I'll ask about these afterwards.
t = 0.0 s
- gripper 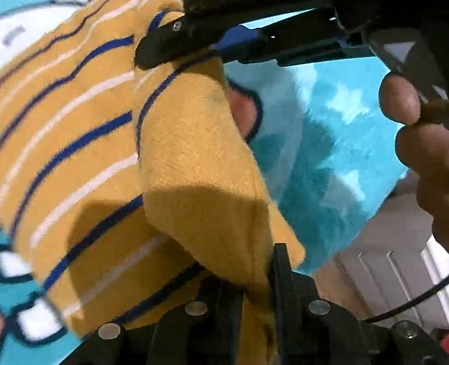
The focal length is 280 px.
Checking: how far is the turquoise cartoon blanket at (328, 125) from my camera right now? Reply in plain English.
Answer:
Roughly 27.0 cm from the viewpoint.
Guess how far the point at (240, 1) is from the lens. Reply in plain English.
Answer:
Approximately 8.3 cm.
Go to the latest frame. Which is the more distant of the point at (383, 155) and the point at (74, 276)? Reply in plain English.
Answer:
The point at (383, 155) is further.
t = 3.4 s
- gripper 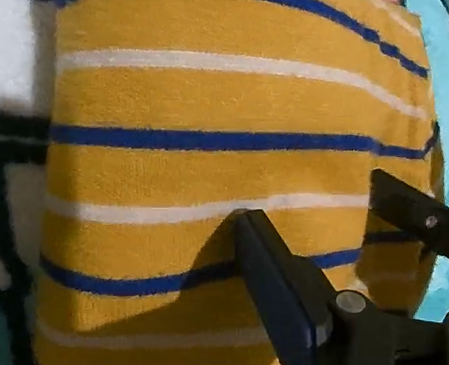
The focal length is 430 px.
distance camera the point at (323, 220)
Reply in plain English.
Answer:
Close to 13.6 cm.
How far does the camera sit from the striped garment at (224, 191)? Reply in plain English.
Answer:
About 11.6 cm.
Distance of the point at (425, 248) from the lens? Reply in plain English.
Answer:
That's 21.1 cm.
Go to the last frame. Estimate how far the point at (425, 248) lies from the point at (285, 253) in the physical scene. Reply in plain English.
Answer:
Somewhere around 14.6 cm.
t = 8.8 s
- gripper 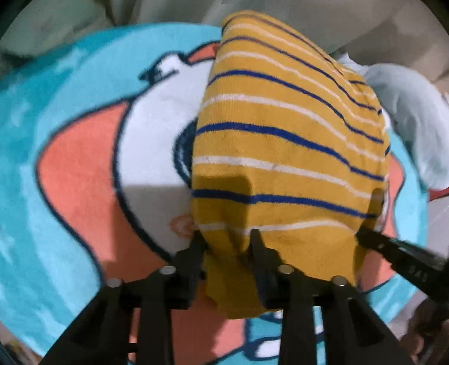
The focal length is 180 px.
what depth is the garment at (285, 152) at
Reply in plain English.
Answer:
Roughly 11.3 cm.
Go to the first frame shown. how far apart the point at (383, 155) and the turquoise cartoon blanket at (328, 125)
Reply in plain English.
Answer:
Looks like 8.2 cm.
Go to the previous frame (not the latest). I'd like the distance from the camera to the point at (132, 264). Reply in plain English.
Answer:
10.9 cm from the camera.
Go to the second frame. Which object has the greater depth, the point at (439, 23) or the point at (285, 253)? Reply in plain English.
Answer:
The point at (439, 23), I'd say.
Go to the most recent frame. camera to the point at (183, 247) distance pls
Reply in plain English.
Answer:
The point at (183, 247) sits about 13.1 cm away.
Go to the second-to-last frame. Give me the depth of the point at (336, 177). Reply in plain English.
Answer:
Maybe 13.8 cm.
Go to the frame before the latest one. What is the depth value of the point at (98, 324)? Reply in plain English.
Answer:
It's about 11.0 cm away.
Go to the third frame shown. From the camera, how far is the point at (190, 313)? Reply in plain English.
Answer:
Somewhere near 12.0 cm.
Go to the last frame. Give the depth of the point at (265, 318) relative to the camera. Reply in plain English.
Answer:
Maybe 13.2 cm.
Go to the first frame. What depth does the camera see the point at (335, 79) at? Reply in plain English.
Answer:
Maybe 28.5 cm.
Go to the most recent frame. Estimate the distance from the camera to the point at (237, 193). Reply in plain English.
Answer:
It's 10.5 cm away.
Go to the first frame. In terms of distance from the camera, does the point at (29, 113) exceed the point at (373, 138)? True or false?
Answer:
false
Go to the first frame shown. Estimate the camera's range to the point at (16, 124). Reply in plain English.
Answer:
15.1 cm from the camera.
